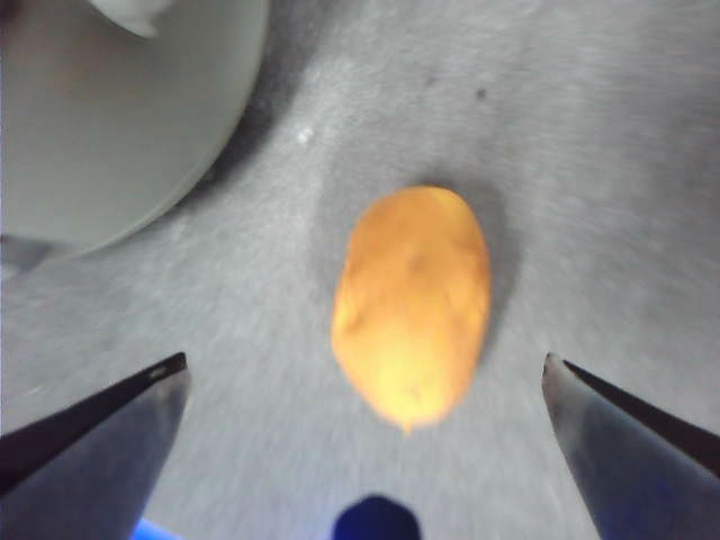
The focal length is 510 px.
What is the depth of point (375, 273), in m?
0.191
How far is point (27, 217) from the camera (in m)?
0.182
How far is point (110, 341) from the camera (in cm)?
27.3
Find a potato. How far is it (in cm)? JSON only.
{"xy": [412, 304], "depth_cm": 18.3}
